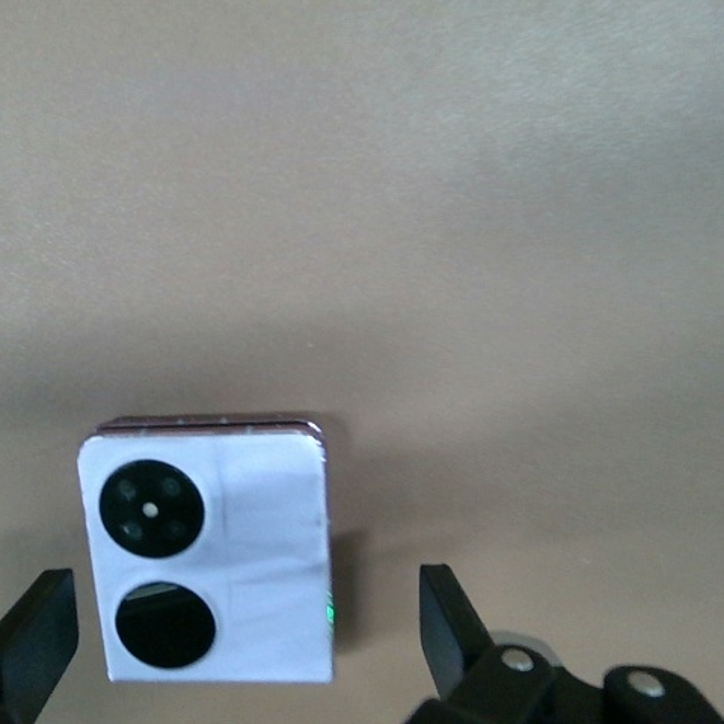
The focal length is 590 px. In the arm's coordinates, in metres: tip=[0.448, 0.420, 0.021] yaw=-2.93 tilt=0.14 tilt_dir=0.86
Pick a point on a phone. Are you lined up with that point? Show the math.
Phone: pixel (210, 552)
Where the gripper would land: (251, 566)
Error right in the image ≈ -0.012 m
Error up in the image ≈ 0.005 m
Image right, in the arm's axes = (cos(yaw), sin(yaw)) = (cos(-2.93), sin(-2.93)) = (-0.978, -0.210)
Image up, in the arm's axes = (-sin(yaw), cos(yaw)) = (0.210, -0.978)
Move = error right × image right + error up × image up = -0.012 × (-0.978, -0.210) + 0.005 × (0.210, -0.978) = (0.013, -0.002) m
Target = tip + move = (0.448, 0.420) + (0.013, -0.002) = (0.461, 0.418) m
Length of the move = √(0.013² + (-0.002)²) = 0.013 m
Lined up (within 0.02 m)? 0.013 < 0.02, so yes
